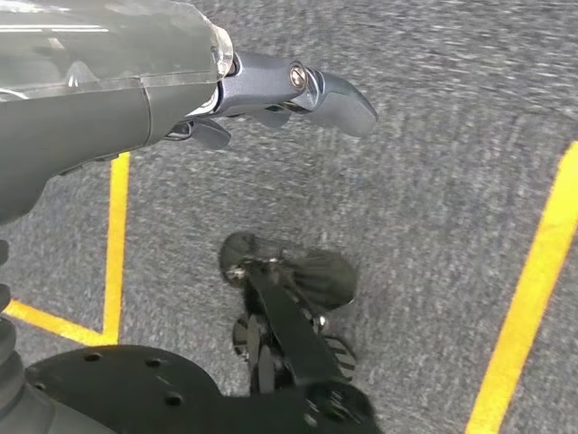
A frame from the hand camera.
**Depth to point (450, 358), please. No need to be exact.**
approx. 48cm

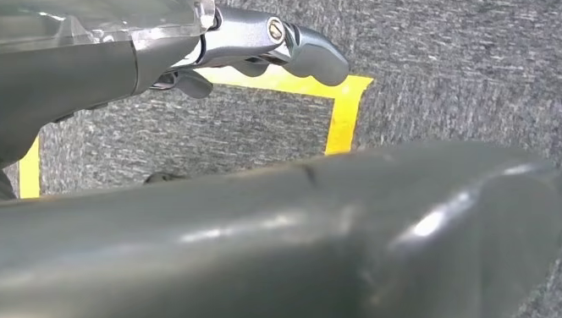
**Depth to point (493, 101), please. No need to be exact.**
approx. 50cm

